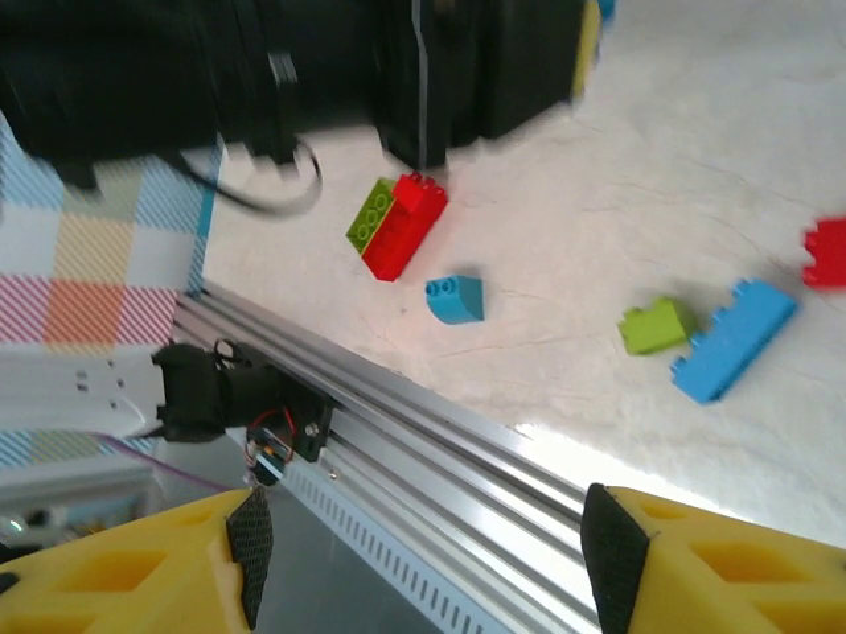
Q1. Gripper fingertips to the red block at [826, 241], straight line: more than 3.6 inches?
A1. Yes.

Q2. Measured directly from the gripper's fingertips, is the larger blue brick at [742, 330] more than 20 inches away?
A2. No.

